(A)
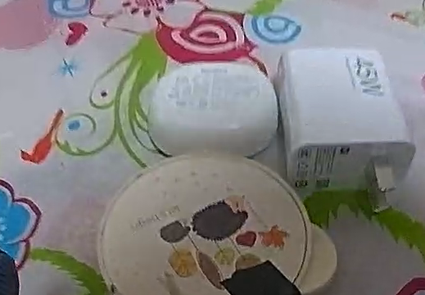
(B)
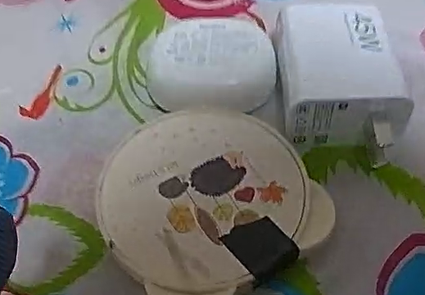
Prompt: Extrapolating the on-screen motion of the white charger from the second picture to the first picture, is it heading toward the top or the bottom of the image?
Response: the bottom

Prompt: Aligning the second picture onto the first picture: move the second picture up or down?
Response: down

